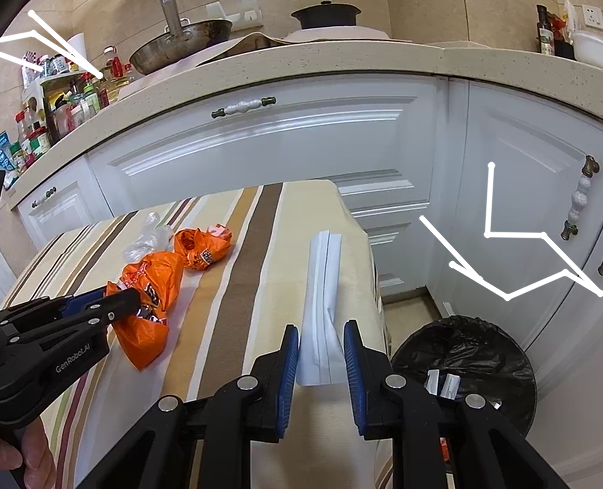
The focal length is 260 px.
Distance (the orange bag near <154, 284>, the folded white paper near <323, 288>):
13.0 centimeters
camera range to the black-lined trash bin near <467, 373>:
35.5 centimeters
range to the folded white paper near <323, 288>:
13.6 centimeters
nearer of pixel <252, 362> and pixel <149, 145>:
Pixel <252, 362>
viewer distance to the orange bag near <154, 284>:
17.6 centimeters
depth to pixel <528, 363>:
27.9 centimeters
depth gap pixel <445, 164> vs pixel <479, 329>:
15.7 centimeters
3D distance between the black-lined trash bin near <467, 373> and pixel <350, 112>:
53.3 centimeters
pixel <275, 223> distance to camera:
28.9 centimeters
